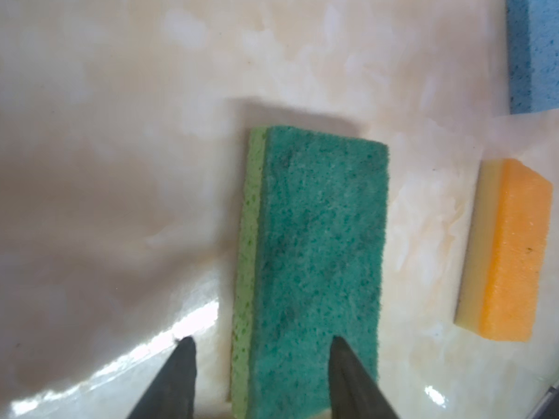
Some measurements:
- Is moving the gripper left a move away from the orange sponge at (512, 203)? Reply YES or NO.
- YES
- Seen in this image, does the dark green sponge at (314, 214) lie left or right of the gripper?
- right
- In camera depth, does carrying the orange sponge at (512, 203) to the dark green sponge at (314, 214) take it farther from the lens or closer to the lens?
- closer
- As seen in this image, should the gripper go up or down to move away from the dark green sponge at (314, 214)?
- down
